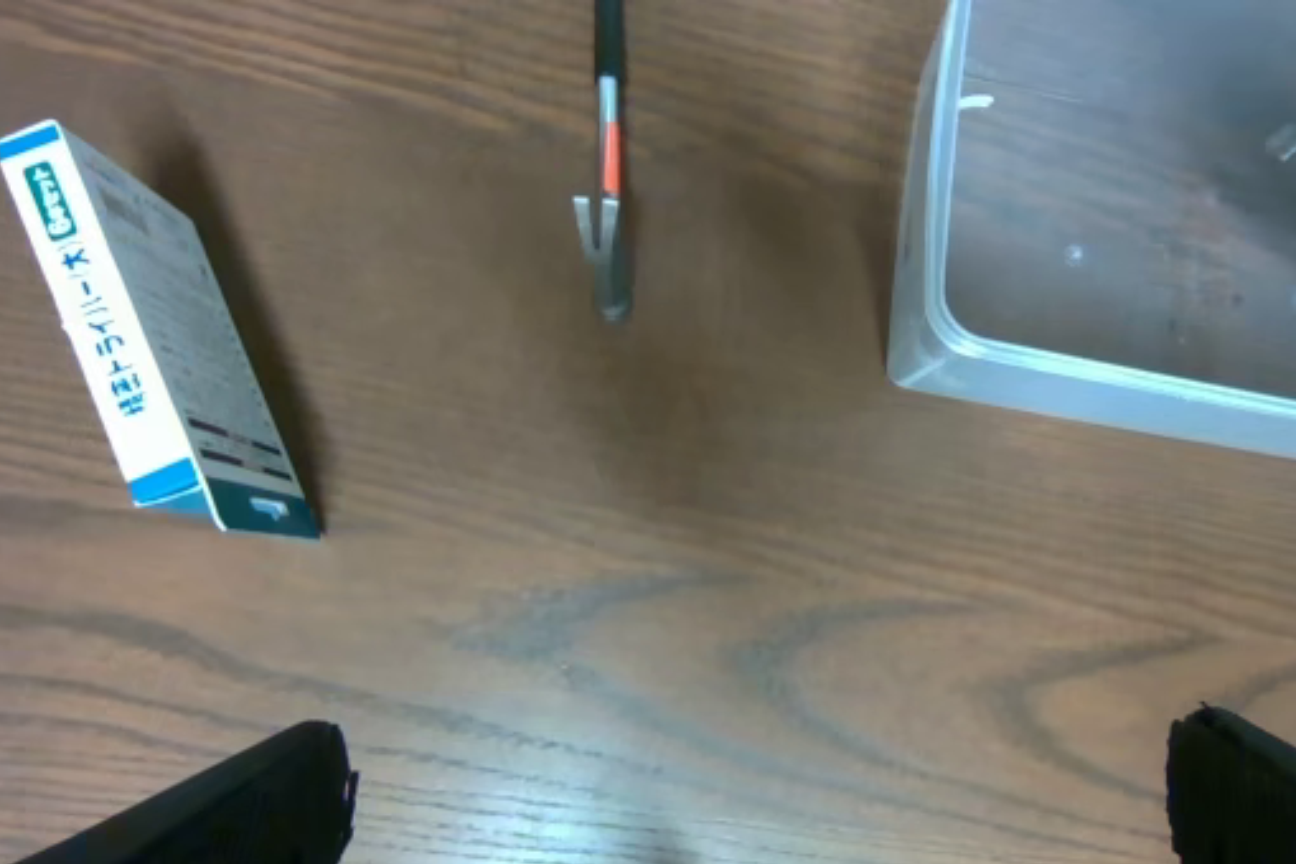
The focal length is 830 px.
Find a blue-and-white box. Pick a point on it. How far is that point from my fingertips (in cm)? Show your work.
Where the fingertips would meet: pixel (754, 751), depth ≈ 9.5 cm
Blue-and-white box: pixel (207, 466), depth ≈ 26.1 cm
Ahead = object depth - fingertip depth = 26.1 - 9.5 = 16.6 cm
Right of the fingertips ≈ -17.6 cm
Down from the fingertips ≈ -3.1 cm
Distance = sqrt(ahead^2 + right^2 + down^2) = sqrt(16.6^2 + (-17.6)^2 + (-3.1)^2) = 24.4 cm
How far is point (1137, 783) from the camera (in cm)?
35.1
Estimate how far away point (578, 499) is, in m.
0.34
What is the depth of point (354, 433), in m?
0.33
